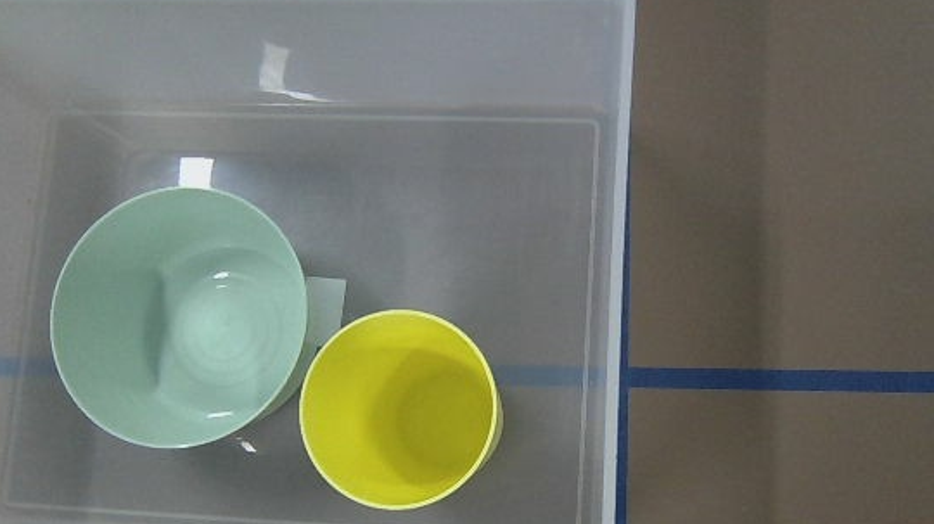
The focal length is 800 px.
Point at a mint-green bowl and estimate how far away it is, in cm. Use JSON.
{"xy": [180, 294], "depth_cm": 40.2}
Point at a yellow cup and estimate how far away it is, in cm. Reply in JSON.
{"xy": [400, 408], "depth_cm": 37.8}
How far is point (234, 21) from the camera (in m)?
0.348
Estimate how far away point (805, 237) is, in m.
0.380
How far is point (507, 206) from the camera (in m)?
0.394
